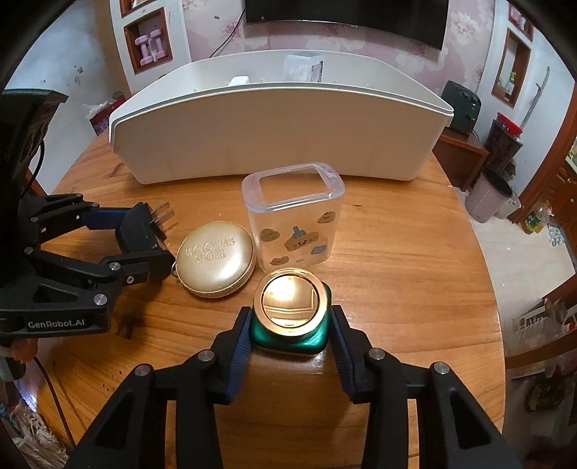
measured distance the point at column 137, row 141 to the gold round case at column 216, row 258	13 centimeters
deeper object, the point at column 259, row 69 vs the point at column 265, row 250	the point at column 259, row 69
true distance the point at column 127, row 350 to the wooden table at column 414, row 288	20 centimeters
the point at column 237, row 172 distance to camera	18 centimeters
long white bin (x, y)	column 281, row 133
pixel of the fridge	fridge not found
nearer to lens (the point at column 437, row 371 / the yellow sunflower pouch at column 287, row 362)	not visible
